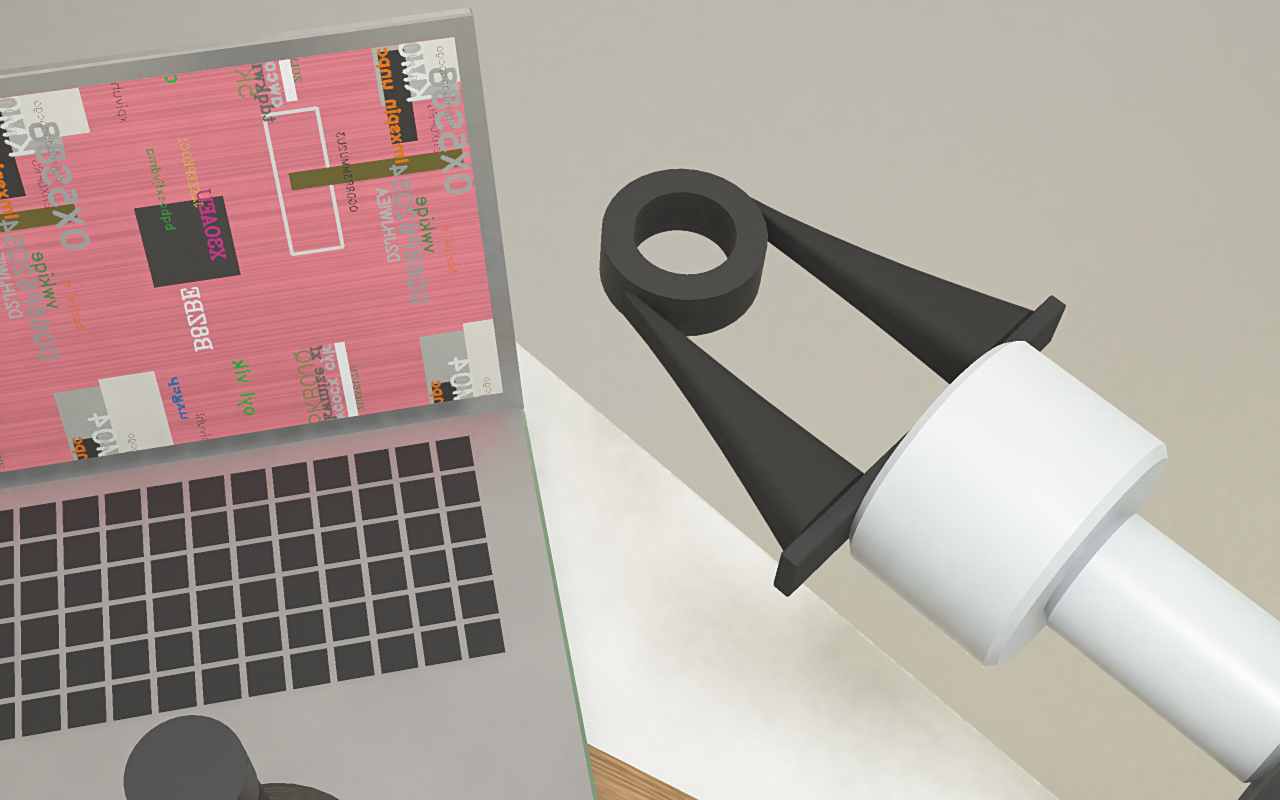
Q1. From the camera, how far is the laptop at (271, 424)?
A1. 31.6 in.

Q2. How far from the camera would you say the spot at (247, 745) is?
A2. 28.9 in.

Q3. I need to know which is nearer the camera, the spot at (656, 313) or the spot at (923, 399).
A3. The spot at (656, 313).

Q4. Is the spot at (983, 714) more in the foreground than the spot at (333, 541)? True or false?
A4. False.

